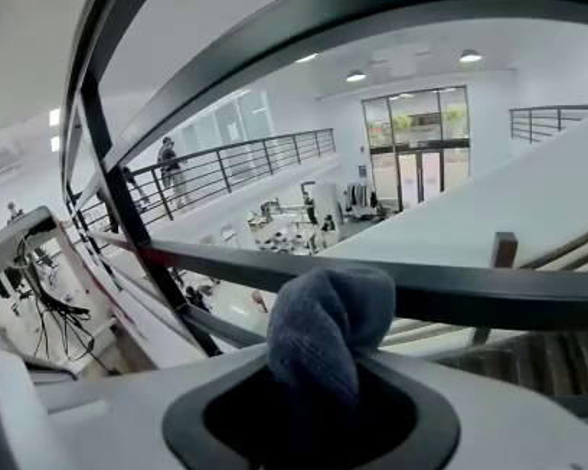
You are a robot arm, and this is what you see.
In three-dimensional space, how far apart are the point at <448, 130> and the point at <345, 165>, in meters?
~3.798 meters.
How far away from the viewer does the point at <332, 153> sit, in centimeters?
~734.0 centimeters.
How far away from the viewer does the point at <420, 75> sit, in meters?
~4.885 meters.
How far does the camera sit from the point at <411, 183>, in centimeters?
~688.0 centimeters.
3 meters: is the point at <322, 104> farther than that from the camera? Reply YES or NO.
YES.
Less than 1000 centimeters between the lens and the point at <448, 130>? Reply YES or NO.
YES.
